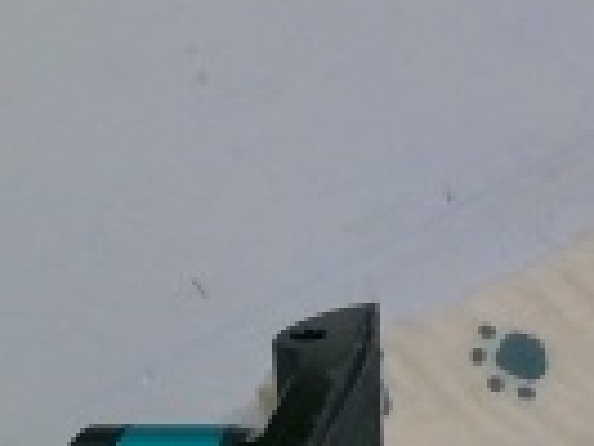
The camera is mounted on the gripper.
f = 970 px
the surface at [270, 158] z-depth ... 24.3 centimeters
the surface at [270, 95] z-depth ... 25.9 centimeters
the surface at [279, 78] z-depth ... 26.6 centimeters
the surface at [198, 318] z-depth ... 20.5 centimeters
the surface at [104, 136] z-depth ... 24.5 centimeters
